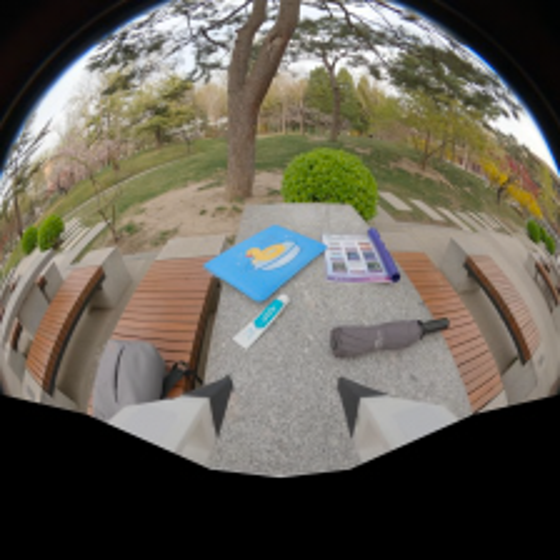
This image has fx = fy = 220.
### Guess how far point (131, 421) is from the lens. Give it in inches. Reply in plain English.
The camera's distance to point (131, 421) comes out to 2.4 inches.

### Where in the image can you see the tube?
(261, 321)

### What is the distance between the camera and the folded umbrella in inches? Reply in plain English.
The folded umbrella has a depth from the camera of 16.5 inches.

